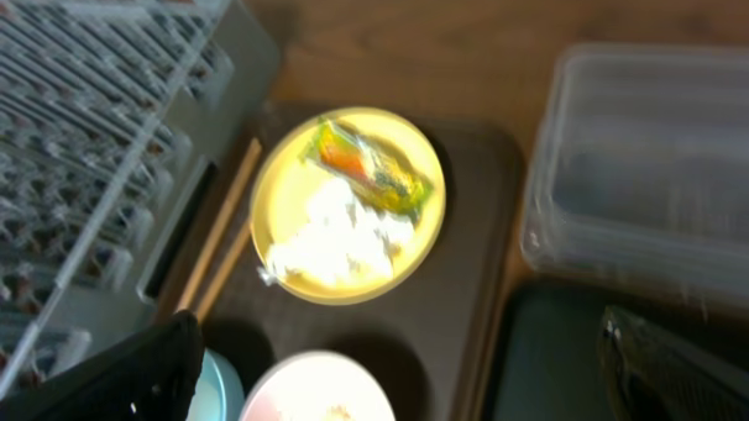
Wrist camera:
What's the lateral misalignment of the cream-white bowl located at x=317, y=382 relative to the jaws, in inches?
2.2 inches left.
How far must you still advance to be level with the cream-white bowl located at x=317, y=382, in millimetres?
143 millimetres.
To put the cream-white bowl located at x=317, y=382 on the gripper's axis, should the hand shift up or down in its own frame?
Down.
